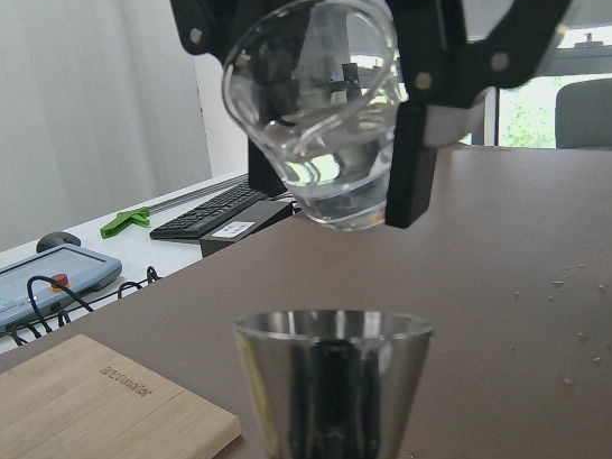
**How far away does the tilted tumbler at (x=314, y=121) sit from the point where this was shot in centimetres? Digits only.**
15

**What's nearer the camera in this picture, point (x=459, y=168) or point (x=216, y=48)?**
point (x=216, y=48)

**What's the extra depth of point (x=116, y=120) beyond point (x=280, y=247) in centimetres? Digits only.**
169

**How far away from the viewer does point (x=572, y=254) sit in centimetres? Digits only.**
65

**Give the depth of point (x=536, y=63) relative to the camera. In centimetres, please. Digits only.**
13

**Estimate the distance that separates point (x=280, y=247) and point (x=116, y=120). In centimetres, please. Digits only.**
198

**Let me know the depth of point (x=110, y=368). In centimetres, please. Digits only.**
47

**In three-dimensional space, how far apart are the tilted tumbler at (x=314, y=121) and point (x=572, y=254) in centimetres? Digits only.**
60

